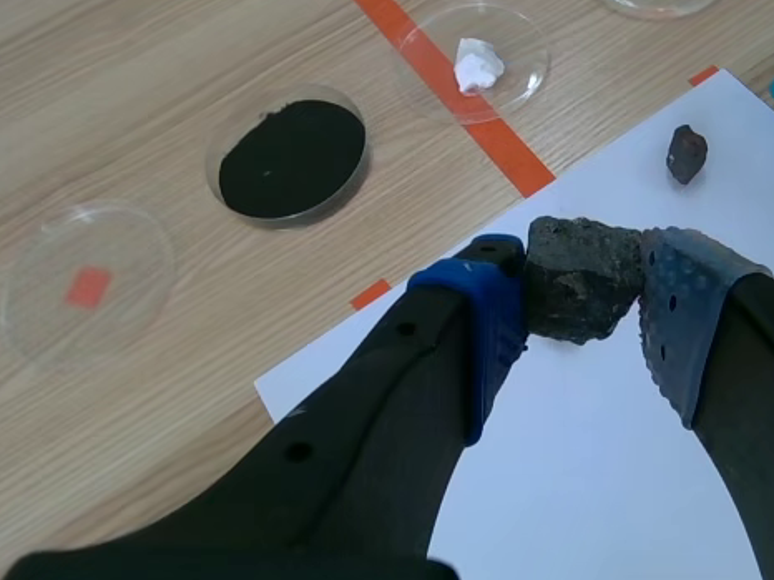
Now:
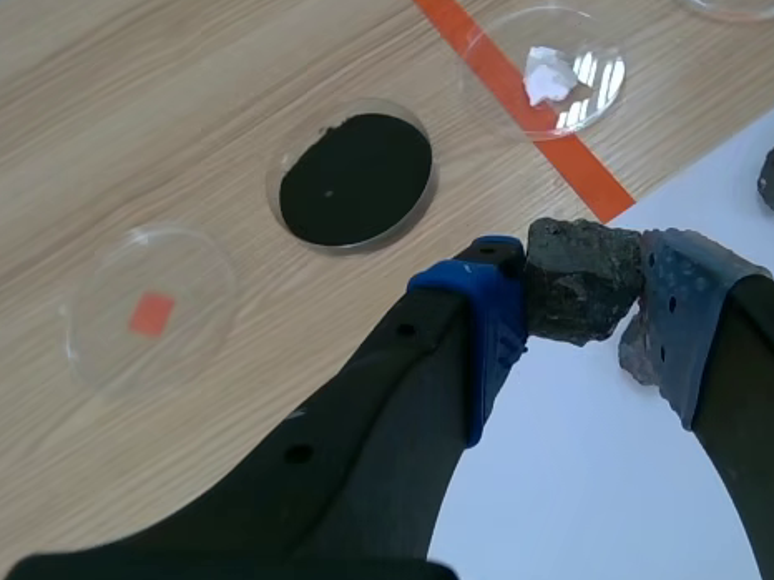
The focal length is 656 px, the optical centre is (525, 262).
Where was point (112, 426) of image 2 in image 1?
[44, 393]
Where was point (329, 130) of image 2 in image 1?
[269, 115]
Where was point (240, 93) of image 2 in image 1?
[183, 82]
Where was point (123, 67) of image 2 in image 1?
[68, 57]
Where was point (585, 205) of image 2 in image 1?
[509, 181]
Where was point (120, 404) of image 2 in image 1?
[53, 373]
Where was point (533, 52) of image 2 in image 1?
[463, 43]
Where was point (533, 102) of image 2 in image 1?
[463, 88]
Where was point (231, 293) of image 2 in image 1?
[169, 266]
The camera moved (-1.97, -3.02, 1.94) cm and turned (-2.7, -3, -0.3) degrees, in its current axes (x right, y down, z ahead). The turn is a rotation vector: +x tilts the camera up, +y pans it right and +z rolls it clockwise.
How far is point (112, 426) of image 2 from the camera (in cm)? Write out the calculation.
Match in image 1: (44, 393)
Lens distortion: small
Corrected for the turn = (44, 393) rotated by (2.7, 3, 0.3) degrees = (98, 355)
Parallax in y = 355 - 426 = -71 px
Pixels from centre = 355 - 262 = 93 px
Depth = (focal length · move down - pixels from centre · move ahead) / parallax = (656 · (-3.02) - 93 · 1.94) / (-71) = (-1981.12 - 180.42) / (-71) = -2161.54 / (-71) = 30.4 cm
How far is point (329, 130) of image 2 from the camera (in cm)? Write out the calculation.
Match in image 1: (269, 115)
Lens distortion: small
Corrected for the turn = (269, 115) rotated by (2.7, 3, 0.3) degrees = (306, 84)
Parallax in y = 84 - 130 = -46 px
Pixels from centre = 84 - 262 = -178 px
Depth = (focal length · move down - pixels from centre · move ahead) / parallax = (656 · (-3.02) - (-178) · 1.94) / (-46) = (-1981.12 - (-345.32)) / (-46) = -1635.8 / (-46) = 35.6 cm
